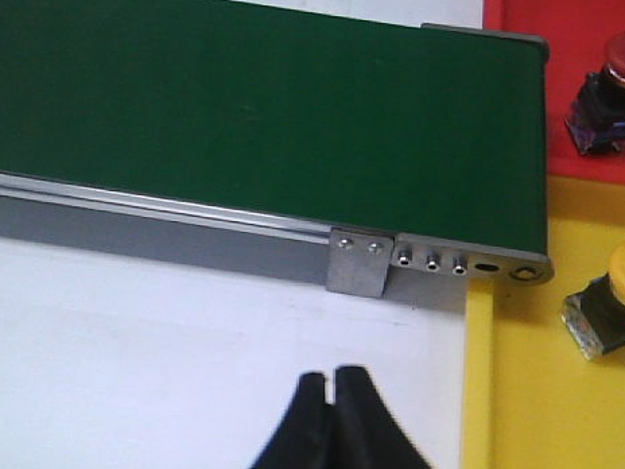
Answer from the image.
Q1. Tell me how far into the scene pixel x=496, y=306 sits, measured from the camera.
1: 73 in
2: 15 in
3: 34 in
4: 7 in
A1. 2: 15 in

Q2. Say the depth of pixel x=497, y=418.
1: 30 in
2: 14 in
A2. 2: 14 in

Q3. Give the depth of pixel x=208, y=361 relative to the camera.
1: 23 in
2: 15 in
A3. 2: 15 in

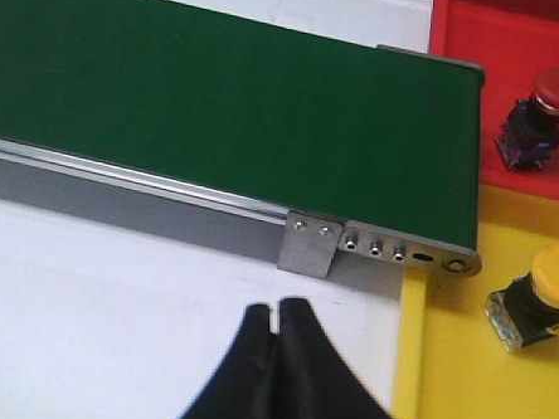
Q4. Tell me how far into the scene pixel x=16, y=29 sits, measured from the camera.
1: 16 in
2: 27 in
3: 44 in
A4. 1: 16 in

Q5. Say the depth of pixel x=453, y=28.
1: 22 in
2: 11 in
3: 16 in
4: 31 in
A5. 1: 22 in

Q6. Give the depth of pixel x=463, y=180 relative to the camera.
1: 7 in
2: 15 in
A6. 2: 15 in

